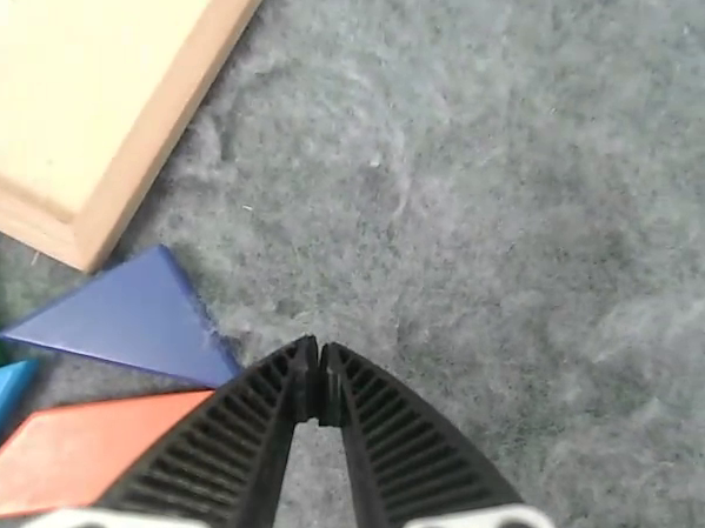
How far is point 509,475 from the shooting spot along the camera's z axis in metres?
0.164

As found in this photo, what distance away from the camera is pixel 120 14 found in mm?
161

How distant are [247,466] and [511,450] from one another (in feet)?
0.337

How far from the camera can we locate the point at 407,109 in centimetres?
17.2

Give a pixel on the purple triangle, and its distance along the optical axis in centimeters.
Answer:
(125,323), 14.6 centimeters

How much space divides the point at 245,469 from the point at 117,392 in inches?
3.15

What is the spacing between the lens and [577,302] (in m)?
0.173

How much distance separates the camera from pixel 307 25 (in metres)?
0.171

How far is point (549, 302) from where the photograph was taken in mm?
172

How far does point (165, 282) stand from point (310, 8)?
0.321 ft

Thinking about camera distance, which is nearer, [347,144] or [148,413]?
[148,413]

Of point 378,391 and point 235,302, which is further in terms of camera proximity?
point 235,302

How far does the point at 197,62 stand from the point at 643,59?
148 millimetres

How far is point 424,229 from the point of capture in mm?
169

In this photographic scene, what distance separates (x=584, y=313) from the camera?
0.173 meters

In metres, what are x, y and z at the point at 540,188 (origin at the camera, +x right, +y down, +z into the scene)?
(0.061, -0.024, 0.175)

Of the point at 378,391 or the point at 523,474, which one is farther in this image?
the point at 523,474

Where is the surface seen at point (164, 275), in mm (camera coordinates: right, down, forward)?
(-52, 3, 148)
